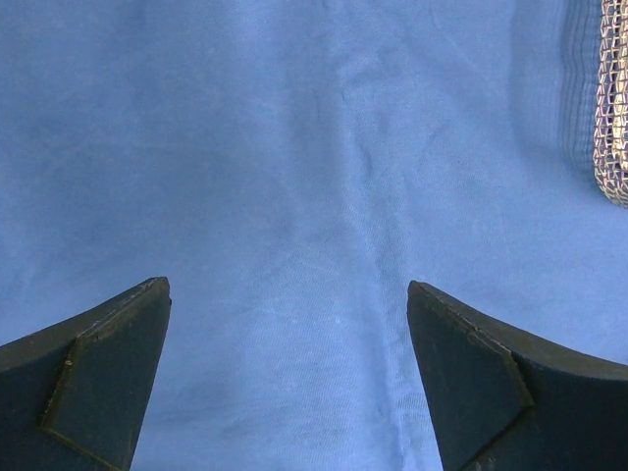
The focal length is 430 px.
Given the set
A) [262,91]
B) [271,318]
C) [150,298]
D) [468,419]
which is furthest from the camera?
[271,318]

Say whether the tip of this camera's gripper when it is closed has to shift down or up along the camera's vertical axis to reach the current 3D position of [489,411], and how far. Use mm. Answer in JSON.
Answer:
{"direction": "down", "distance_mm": 18}

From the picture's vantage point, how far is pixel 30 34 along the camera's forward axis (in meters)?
0.19

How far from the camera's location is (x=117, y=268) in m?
0.22

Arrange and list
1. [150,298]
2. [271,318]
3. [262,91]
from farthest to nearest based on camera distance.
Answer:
[271,318]
[262,91]
[150,298]

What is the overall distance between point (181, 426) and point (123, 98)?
18.4 cm

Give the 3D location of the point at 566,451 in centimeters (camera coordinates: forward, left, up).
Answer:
(6.6, -3.9, -3.3)

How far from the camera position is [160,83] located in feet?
0.65

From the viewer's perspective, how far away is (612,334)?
0.851 ft

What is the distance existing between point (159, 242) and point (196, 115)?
0.07m

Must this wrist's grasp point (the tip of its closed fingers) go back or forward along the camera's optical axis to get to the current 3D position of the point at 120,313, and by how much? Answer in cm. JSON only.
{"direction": "back", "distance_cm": 4.3}

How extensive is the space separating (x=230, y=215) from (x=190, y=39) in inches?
3.36

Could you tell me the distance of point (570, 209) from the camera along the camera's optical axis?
0.776 feet

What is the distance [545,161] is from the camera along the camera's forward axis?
228mm

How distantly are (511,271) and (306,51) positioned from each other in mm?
162

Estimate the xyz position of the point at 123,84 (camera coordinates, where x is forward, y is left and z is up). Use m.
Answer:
(0.197, 0.091, 0.072)

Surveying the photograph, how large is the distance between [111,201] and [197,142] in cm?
5.3

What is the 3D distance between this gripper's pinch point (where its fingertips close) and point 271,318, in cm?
8.9

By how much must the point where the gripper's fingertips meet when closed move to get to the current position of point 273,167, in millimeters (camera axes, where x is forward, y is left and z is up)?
(65, 11, 53)

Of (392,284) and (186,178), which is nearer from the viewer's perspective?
(186,178)

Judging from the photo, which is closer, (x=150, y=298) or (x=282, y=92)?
(x=150, y=298)

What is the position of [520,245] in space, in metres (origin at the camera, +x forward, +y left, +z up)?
(0.239, -0.114, -0.006)

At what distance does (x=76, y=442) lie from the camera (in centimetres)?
8.4

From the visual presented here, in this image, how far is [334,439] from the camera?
0.841ft

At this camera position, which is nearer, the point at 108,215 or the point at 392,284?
the point at 108,215

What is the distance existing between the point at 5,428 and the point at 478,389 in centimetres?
9.1

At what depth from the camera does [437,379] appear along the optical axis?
12.2 centimetres
